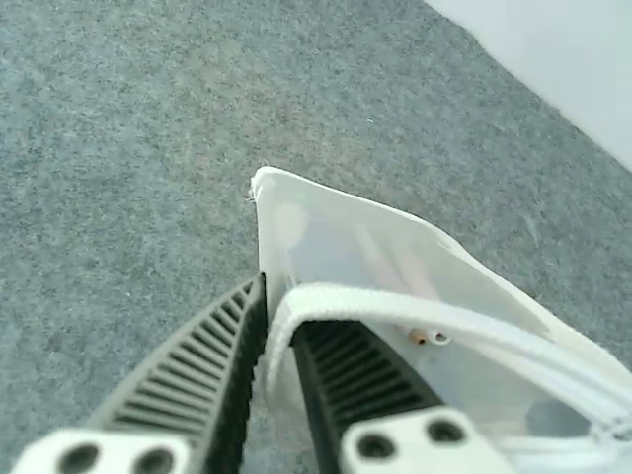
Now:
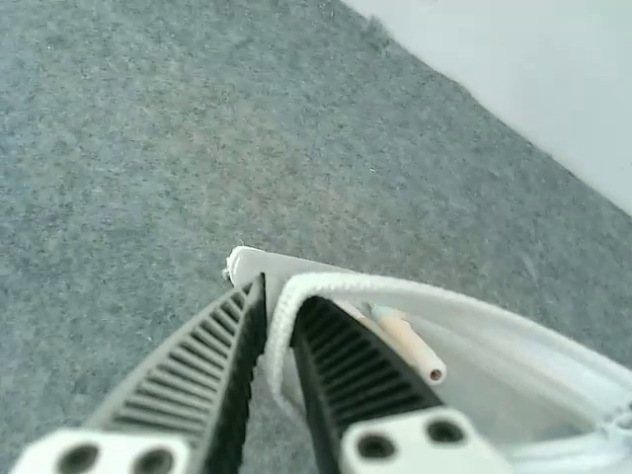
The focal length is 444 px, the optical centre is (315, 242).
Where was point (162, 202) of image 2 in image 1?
[141, 150]
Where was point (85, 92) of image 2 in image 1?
[54, 24]
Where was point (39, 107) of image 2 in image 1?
[6, 41]
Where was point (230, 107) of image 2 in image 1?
[216, 47]
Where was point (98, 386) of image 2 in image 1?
[73, 344]
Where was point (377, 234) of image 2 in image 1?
[373, 189]
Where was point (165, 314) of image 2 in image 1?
[145, 270]
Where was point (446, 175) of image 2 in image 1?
[448, 128]
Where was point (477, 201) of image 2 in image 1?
[479, 157]
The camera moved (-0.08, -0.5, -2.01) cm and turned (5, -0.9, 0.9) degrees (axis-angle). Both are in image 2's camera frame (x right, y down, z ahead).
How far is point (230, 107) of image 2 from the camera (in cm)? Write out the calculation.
Match in image 1: (216, 47)
Lens distortion: small
Corrected for the turn = (216, 47) rotated by (-5, 0.9, -0.9) degrees = (224, 94)
Parallax in y = 94 - 107 = -13 px
Pixels from centre = 94 - 242 = -148 px
Depth = (focal length * move down - pixels from centre * move ahead) / parallax = (444 * (-0.5) - (-148) * (-2.01)) / (-13) = (-222 - 297.48) / (-13) = -519.48 / (-13) = 40.0 cm
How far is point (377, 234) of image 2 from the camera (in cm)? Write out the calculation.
Match in image 1: (373, 189)
Lens distortion: small
Corrected for the turn = (373, 189) rotated by (-5, 0.9, -0.9) degrees = (379, 227)
Parallax in y = 227 - 234 = -7 px, too small to triangulate
Estimated depth ~ 37.5 cm
